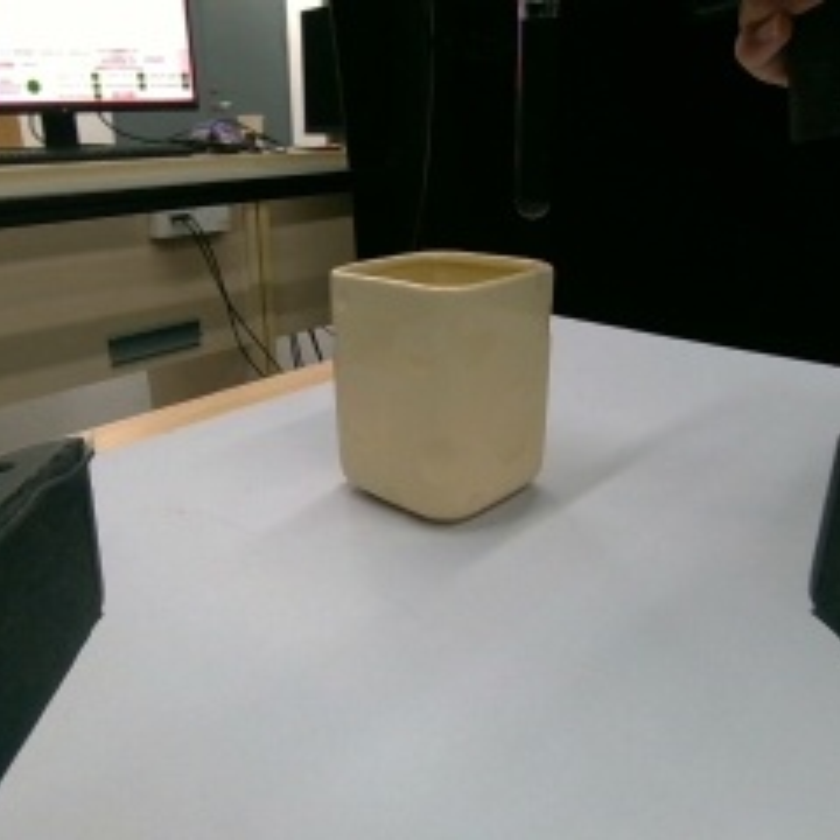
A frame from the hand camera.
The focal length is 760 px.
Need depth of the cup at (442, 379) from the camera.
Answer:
About 0.314 metres
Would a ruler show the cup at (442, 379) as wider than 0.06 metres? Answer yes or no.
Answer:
Yes
